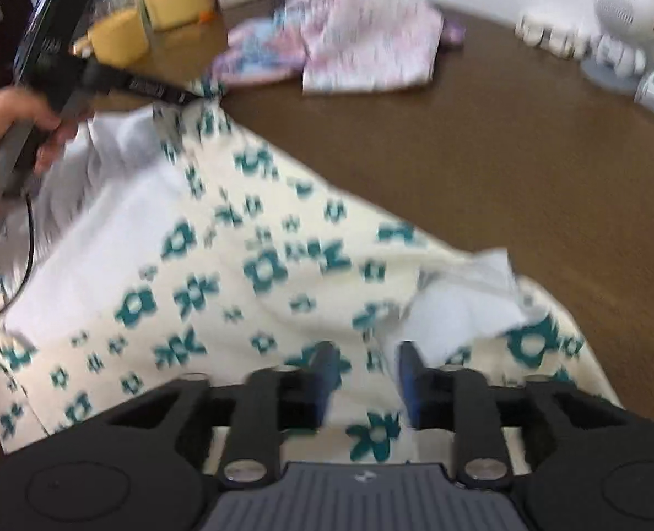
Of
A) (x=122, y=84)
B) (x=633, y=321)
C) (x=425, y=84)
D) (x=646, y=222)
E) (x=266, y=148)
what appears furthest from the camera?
(x=425, y=84)

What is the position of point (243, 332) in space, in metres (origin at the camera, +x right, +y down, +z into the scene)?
(-0.046, 0.036, 0.220)

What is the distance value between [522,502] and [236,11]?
80.0 cm

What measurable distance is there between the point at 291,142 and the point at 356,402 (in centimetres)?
23.2

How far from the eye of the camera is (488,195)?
10.62 inches

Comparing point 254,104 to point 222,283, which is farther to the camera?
point 254,104

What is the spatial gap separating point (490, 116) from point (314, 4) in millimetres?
248

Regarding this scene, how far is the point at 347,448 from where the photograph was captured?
0.178m

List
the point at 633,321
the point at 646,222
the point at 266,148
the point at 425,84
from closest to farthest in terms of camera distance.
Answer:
the point at 633,321, the point at 646,222, the point at 266,148, the point at 425,84

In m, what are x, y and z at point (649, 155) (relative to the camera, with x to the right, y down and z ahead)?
(0.284, -0.097, 0.274)

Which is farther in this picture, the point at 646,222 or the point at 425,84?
the point at 425,84

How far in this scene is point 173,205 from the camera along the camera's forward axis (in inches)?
12.01

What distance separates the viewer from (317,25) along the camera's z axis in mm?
391

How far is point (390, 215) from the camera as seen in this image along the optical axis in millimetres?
272

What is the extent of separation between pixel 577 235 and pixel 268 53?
1.191 feet

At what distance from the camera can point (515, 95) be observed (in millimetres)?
348

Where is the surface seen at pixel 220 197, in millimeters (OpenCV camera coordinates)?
(-79, -50, 297)

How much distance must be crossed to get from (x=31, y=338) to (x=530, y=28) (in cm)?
61.7

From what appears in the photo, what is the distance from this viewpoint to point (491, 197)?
0.884 ft

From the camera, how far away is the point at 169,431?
0.221 ft

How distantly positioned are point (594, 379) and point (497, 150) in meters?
0.199

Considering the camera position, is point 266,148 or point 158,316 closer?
point 158,316

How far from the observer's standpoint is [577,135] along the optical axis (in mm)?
301
